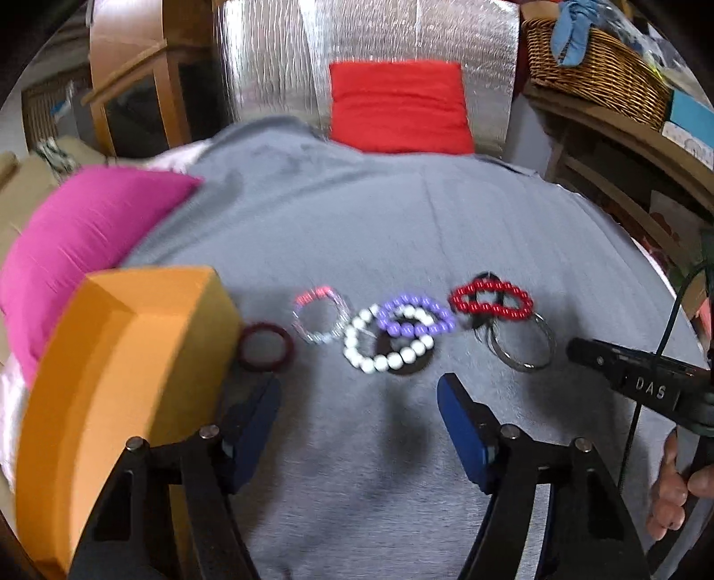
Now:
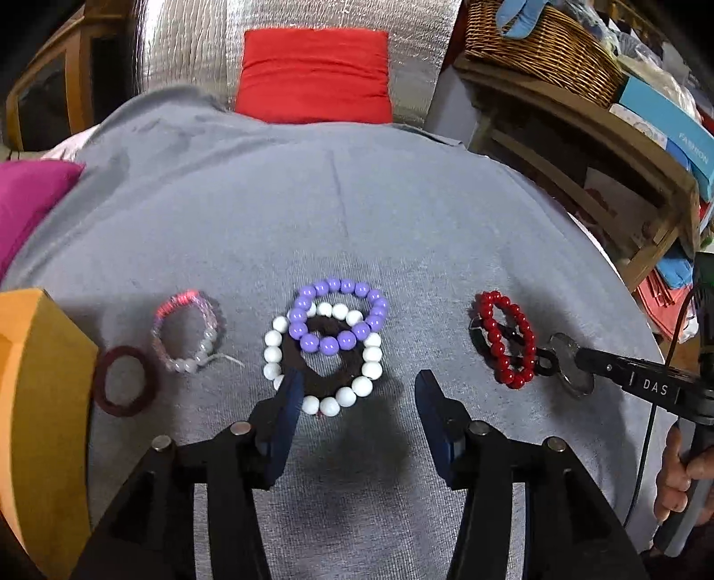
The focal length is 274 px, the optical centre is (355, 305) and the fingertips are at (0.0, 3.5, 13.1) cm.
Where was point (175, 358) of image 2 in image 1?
[314, 333]
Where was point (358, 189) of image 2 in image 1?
[452, 217]
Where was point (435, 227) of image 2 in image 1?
[513, 252]
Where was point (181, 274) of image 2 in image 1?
[314, 274]
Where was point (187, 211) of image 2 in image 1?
[310, 226]
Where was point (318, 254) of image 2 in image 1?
[425, 266]
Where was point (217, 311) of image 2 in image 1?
[348, 303]
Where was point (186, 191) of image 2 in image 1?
[306, 210]
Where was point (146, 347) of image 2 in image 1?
[286, 324]
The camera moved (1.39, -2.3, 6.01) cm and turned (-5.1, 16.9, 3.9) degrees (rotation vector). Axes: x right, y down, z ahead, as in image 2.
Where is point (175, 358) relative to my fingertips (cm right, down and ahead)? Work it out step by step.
In image 1: (314, 333)
Lens distortion: too large to triangulate
Depth ≈ 13.2 cm
Right of the camera ≈ -10.5 cm
Down from the camera ≈ 3.1 cm
From the fingertips = (right, down, depth) − fingertips = (-10.5, 3.1, 13.2) − (0.0, 3.5, 13.1) = (-10.5, -0.4, 0.1) cm
Between the fingers? no
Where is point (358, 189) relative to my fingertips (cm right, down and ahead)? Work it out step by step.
In image 1: (452, 217)
Lens distortion: small
Without the rotation = (452, 217) rotated by (5.1, -16.9, -3.9) degrees = (362, 191)
Shift in x = 362 − 358 = 4 px, too small to triangulate
Depth ≈ 27.0 cm
Right of the camera ≈ 0.2 cm
Down from the camera ≈ -12.2 cm
From the fingertips = (right, down, depth) − fingertips = (0.2, -12.2, 27.0) − (0.0, 3.5, 13.1) = (0.2, -15.7, 13.9) cm
Between the fingers? no
